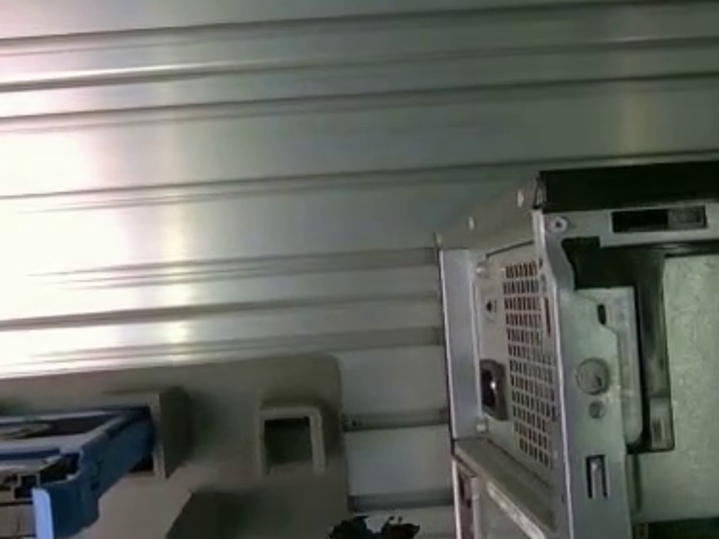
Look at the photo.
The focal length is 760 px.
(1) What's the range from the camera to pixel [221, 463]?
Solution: about 14.3 inches
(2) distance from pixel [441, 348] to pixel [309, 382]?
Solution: about 2.7 inches
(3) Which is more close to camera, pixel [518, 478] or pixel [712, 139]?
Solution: pixel [518, 478]
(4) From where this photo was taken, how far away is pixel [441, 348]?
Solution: about 14.9 inches
